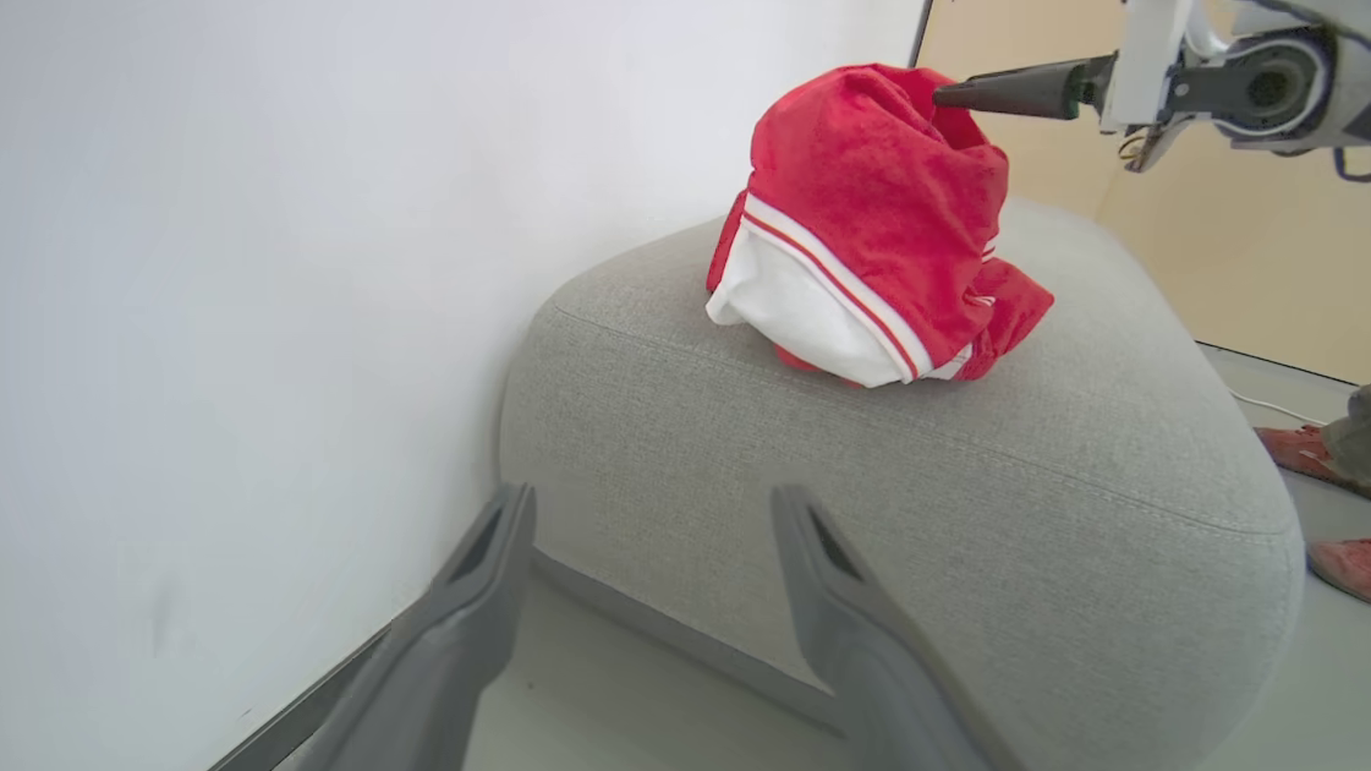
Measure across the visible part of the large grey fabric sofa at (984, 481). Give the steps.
Real size ~ 51.7 cm
Edge pixels: (536, 316), (1300, 598)
Apparent size = sqrt((1300 - 536)**2 + (598 - 316)**2) = 814 px
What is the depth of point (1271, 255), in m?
1.451
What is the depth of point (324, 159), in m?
0.336
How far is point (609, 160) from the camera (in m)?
0.574
